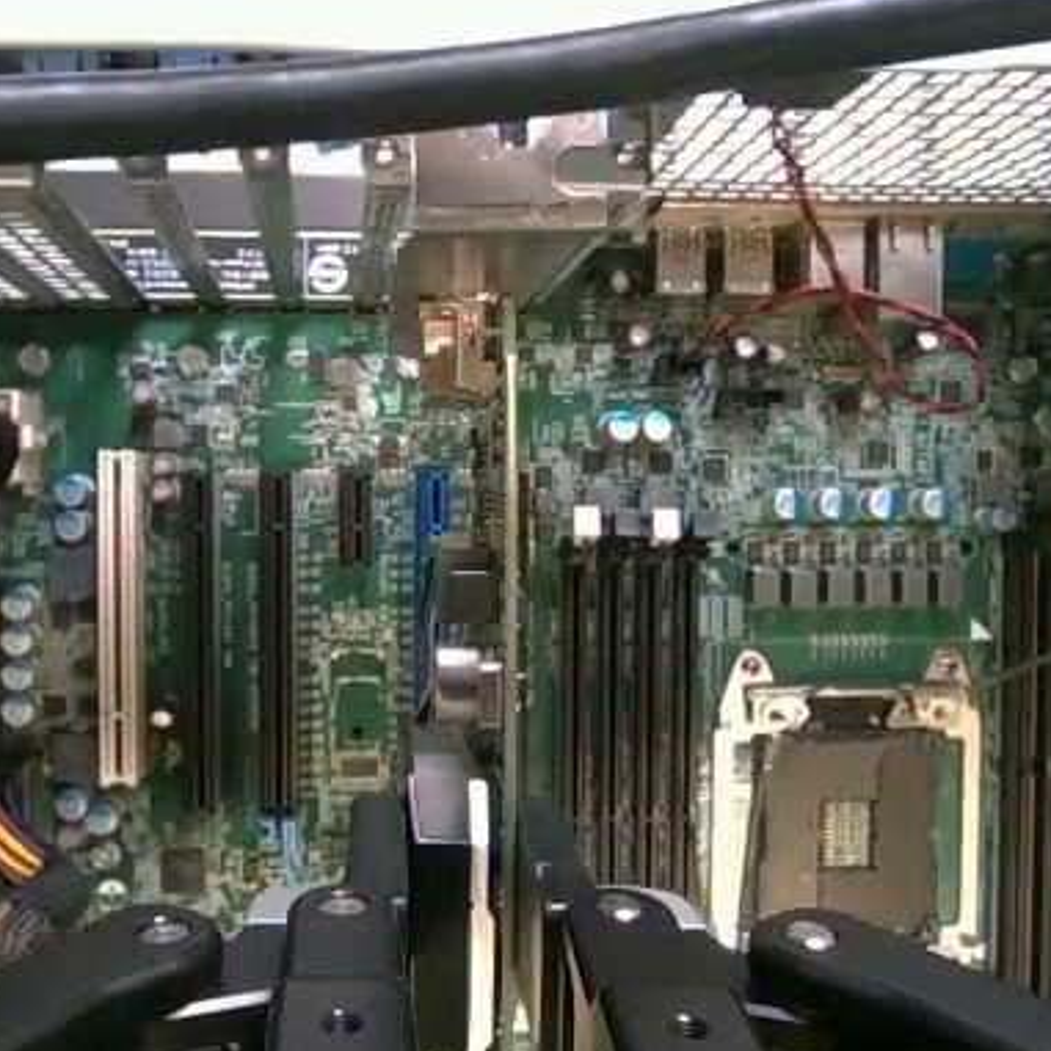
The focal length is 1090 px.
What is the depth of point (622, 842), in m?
0.293
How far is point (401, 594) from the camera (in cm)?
29.2
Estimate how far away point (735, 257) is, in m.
0.278
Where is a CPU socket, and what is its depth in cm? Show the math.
Pixel: (842, 826)
Endpoints: (710, 808), (980, 808)
Size in pixels = 980 - 710 = 270 px
True size ≈ 7.8 cm
Depth = focal length · true size / size in pixels = 1090 · 7.8 / 270 = 31.5 cm
